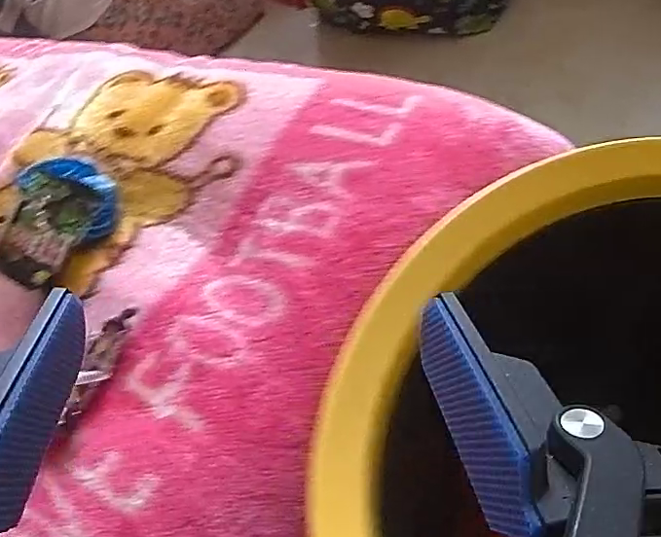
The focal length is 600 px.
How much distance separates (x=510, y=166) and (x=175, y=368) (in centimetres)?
21.8

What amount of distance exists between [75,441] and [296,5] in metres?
1.449

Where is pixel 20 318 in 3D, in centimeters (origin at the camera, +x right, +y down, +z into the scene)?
(-18.7, 3.7, 33.3)

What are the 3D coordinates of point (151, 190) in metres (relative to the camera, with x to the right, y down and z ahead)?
(-0.118, -0.050, 0.379)

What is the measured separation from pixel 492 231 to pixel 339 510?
12.6 centimetres

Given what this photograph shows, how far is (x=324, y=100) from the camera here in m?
0.375

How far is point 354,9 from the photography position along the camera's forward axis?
3.988 ft

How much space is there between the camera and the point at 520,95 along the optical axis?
105.2 centimetres

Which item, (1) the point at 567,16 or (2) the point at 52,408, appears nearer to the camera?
(2) the point at 52,408

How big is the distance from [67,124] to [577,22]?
1.086 meters

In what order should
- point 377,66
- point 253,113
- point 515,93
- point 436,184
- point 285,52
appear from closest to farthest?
point 436,184, point 253,113, point 515,93, point 377,66, point 285,52

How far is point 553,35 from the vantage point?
1120 millimetres

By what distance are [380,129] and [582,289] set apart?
6.03 inches

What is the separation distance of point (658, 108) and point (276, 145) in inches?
34.01

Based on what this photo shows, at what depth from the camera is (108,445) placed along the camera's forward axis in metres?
0.263

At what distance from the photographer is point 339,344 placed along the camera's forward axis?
0.276m

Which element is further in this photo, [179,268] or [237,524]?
[179,268]

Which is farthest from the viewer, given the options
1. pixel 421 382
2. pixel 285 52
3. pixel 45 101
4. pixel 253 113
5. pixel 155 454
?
pixel 285 52

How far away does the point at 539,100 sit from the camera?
3.372ft

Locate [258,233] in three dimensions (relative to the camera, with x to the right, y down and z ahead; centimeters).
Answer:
(-4.0, -1.9, 33.0)

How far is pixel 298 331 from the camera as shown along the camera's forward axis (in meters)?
0.284

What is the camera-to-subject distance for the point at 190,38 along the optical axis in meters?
1.364
